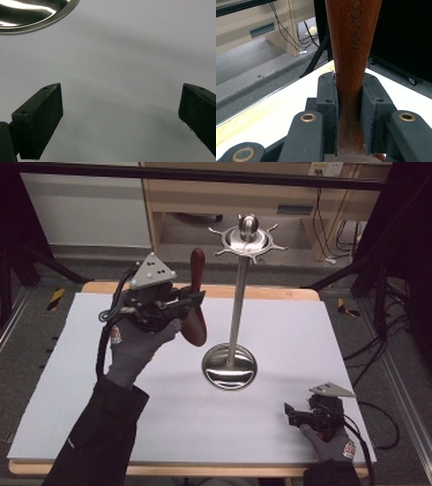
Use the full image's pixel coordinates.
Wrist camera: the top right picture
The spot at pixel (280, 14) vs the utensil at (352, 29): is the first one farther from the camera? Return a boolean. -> true
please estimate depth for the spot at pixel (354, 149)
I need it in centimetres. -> 11.2 cm
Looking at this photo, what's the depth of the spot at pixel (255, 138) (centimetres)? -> 45.5 cm
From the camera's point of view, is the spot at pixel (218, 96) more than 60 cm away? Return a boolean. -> true
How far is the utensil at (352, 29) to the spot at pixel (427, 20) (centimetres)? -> 133.1 cm
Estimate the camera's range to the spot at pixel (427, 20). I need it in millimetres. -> 1174 mm
